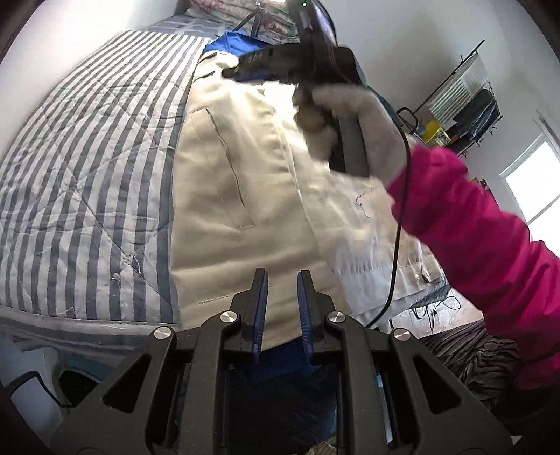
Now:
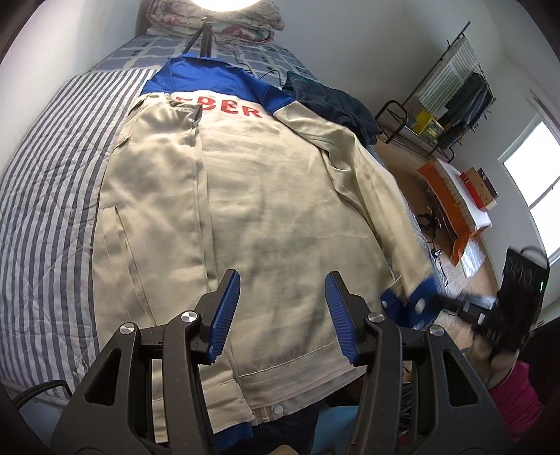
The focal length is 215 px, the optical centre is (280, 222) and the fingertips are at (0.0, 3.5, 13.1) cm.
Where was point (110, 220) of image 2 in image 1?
[202, 118]
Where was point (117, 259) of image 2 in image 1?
[212, 146]
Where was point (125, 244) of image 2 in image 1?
[220, 139]
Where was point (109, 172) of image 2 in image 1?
[196, 90]
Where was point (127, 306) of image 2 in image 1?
[219, 190]
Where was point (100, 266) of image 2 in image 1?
[190, 153]
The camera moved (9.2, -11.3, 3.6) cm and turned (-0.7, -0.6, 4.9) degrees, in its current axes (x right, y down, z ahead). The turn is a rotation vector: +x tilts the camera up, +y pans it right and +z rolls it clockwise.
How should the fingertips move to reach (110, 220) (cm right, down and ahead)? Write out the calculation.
Same point in image 1: (202, 118)
Lens distortion: too large to triangulate
Estimated depth ≈ 18.9 cm
Right of the camera ≈ -19.3 cm
Down from the camera ≈ -0.2 cm
From the fingertips = (right, down, depth) - fingertips = (-19.3, -0.2, 18.9) - (0.0, 3.5, 13.1) = (-19.3, -3.7, 5.8) cm
Between the fingers? no
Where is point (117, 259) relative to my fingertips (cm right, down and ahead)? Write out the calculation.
Same point in image 1: (212, 146)
Lens distortion: too large to triangulate
Estimated depth ≈ 17.2 cm
Right of the camera ≈ -16.7 cm
Down from the camera ≈ 3.9 cm
From the fingertips = (right, down, depth) - fingertips = (-16.7, 3.9, 17.2) - (0.0, 3.5, 13.1) = (-16.7, 0.4, 4.1) cm
Between the fingers? no
